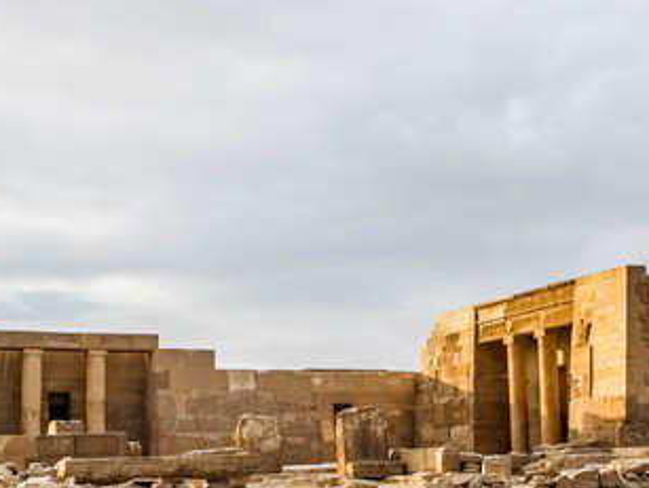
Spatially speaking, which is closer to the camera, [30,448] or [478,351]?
[30,448]

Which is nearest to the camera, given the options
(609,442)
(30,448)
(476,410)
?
(30,448)

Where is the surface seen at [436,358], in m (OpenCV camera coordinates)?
(2.43, 2.49, 23.09)

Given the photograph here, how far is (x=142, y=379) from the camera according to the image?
21.3 meters

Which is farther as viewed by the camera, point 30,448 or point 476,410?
point 476,410

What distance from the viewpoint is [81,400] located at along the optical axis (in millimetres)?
21182

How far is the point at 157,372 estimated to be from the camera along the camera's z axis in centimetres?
2052

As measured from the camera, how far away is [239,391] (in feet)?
68.4

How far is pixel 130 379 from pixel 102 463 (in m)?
10.0

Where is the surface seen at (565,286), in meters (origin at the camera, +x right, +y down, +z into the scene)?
(4.44, 0.79, 19.62)

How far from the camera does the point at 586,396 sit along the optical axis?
18.5 m

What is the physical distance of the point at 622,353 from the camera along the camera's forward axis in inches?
692

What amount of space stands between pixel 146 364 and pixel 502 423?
734 cm

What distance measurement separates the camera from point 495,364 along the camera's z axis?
2209cm

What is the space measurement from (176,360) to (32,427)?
2923 millimetres

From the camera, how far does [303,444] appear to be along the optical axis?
21140 mm

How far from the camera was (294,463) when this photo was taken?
20941 mm

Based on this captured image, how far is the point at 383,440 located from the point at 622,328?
446cm

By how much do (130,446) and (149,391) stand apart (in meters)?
5.16

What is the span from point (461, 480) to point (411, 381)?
1257 centimetres

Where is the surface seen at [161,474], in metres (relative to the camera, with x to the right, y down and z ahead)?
(-1.76, 2.50, 11.53)

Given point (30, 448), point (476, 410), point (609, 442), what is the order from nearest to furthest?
point (30, 448) → point (609, 442) → point (476, 410)
